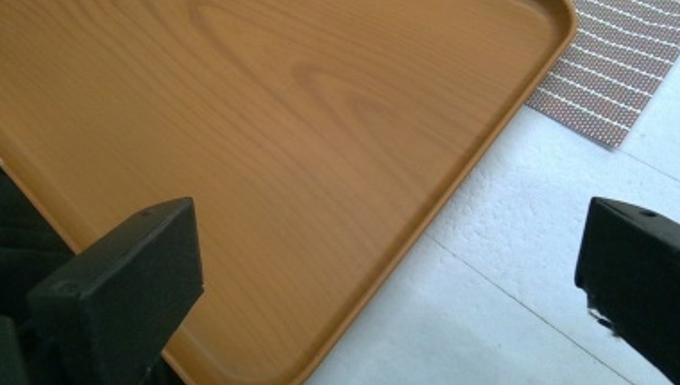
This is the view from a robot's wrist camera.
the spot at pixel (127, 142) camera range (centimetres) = 21.3
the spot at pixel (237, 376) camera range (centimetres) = 15.6
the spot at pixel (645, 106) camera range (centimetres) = 18.9
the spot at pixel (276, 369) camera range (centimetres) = 15.5
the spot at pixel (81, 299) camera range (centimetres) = 5.7
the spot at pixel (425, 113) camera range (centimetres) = 19.8
